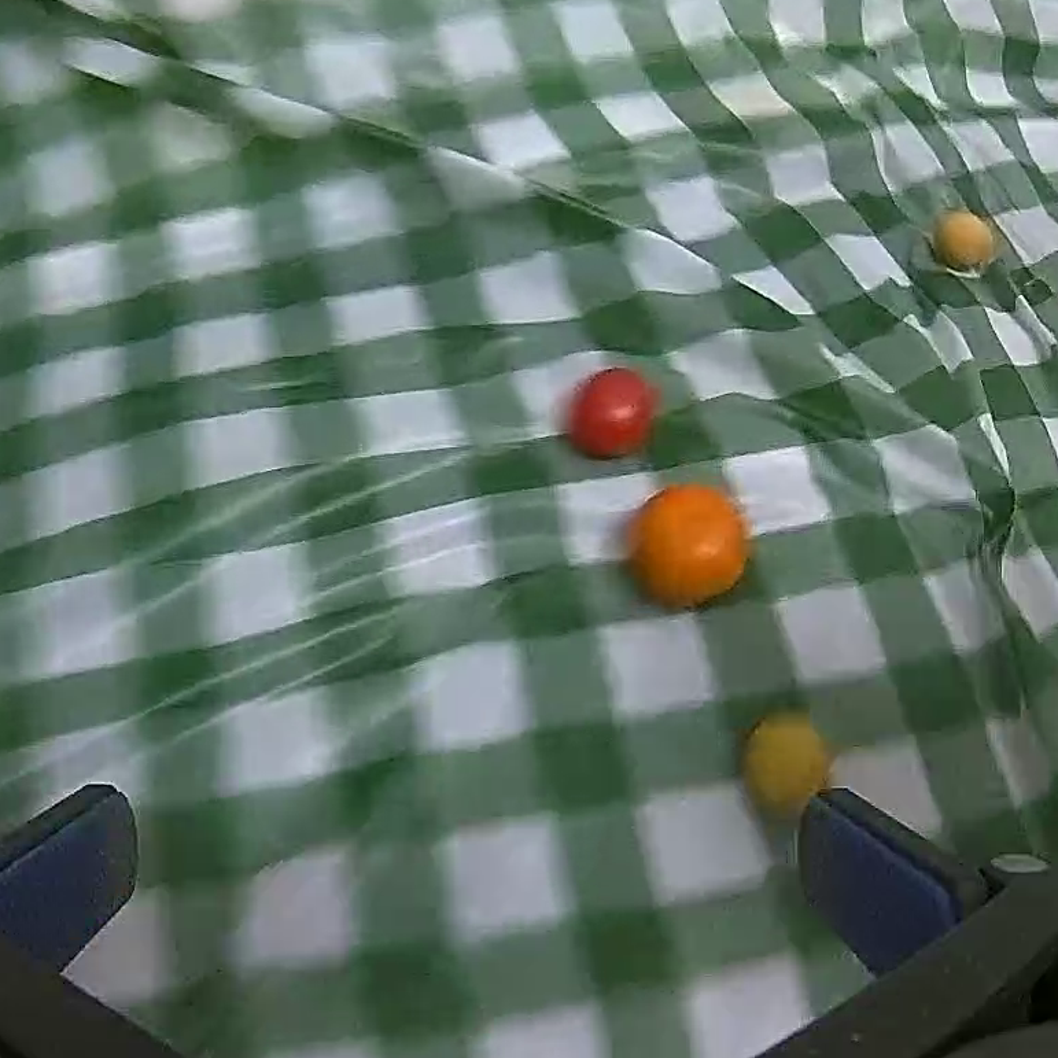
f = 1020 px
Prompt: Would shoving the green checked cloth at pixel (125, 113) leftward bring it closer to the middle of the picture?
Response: no

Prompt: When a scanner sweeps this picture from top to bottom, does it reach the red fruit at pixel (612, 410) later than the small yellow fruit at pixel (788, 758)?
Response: no

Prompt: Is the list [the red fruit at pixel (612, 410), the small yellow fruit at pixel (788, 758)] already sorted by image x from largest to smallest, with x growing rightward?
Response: no

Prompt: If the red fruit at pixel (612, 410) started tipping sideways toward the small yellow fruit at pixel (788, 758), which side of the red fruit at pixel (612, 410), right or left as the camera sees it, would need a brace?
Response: right

